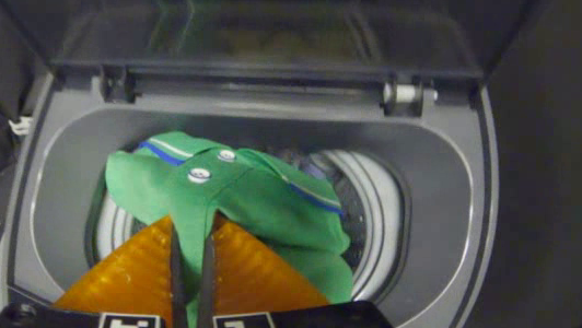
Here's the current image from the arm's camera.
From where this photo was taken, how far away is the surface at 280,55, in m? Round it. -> That's 0.21 m.
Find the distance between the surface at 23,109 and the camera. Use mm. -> Around 912 mm.
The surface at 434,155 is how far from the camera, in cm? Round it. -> It's roughly 24 cm from the lens.
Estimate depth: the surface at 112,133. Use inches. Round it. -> It's roughly 10 in from the lens.
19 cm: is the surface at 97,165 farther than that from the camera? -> Yes.
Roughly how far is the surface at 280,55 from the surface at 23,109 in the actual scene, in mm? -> 1118 mm or so.
